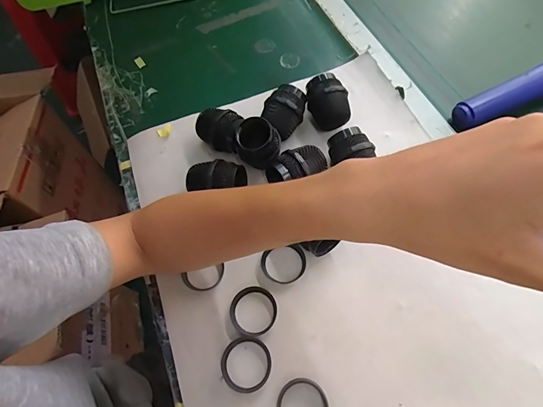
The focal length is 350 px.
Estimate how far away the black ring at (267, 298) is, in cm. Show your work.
Endpoints: (253, 286), (253, 336)
Real span ≈ 4.8 cm
Span in the image = 336 - 286 = 50 px
Distance from the camera = focal length * real span / span in the image = 350 * 4.8 / 50 = 33.6 cm
